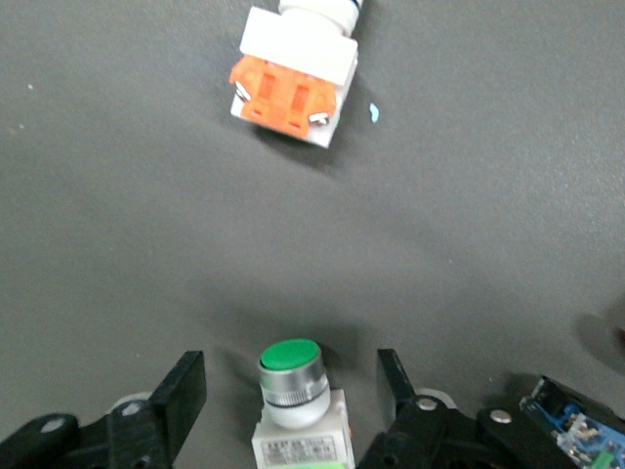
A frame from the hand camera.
What's the distance to the green button @ (296, 401) from the camera position?
A: 10.1 cm B: 14.9 cm C: 6.8 cm D: 22.1 cm
B
What planar nudge makes the fingers point straight at the green button @ (296, 401)? In cm, please.
0.3 cm right / 0.1 cm down
